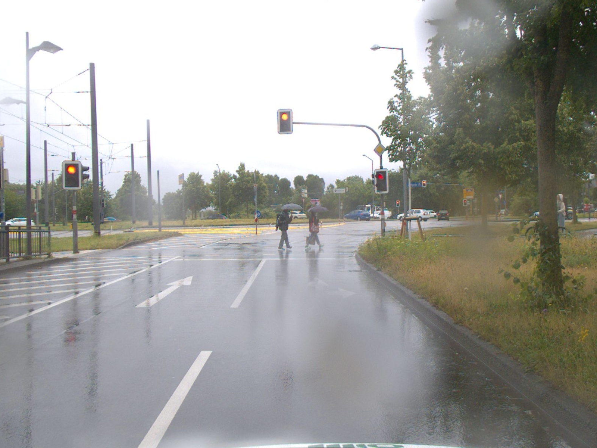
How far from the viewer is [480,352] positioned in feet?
21.4

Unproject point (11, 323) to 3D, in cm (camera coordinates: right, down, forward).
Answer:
(-402, 133, 862)

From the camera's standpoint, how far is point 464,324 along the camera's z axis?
25.0 ft

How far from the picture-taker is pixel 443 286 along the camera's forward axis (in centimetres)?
1034

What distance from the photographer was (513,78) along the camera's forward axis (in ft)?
29.3

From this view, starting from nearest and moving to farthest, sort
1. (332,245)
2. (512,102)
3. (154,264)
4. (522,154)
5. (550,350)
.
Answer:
(550,350) → (512,102) → (154,264) → (522,154) → (332,245)

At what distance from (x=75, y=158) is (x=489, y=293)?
17455mm

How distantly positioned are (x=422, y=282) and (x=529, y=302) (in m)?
3.23

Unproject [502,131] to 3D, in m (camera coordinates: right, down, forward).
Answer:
(12.22, -5.26, 35.68)

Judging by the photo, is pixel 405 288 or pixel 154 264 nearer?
pixel 405 288

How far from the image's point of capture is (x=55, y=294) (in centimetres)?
1169

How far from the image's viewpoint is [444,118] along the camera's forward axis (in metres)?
34.4

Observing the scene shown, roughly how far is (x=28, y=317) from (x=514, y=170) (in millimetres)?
30433

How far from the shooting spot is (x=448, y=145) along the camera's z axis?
33.8m

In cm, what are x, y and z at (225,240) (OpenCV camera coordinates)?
(-380, 82, 3149)

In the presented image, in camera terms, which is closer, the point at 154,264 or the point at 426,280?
the point at 426,280

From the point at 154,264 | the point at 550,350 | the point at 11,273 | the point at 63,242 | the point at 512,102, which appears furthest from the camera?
the point at 63,242

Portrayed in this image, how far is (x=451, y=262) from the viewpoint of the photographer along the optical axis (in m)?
13.7

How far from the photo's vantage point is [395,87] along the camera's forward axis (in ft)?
59.7

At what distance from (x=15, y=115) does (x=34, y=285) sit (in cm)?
1090

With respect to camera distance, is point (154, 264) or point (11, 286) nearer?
point (11, 286)

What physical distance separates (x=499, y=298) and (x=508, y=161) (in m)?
23.9

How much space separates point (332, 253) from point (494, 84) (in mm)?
53329
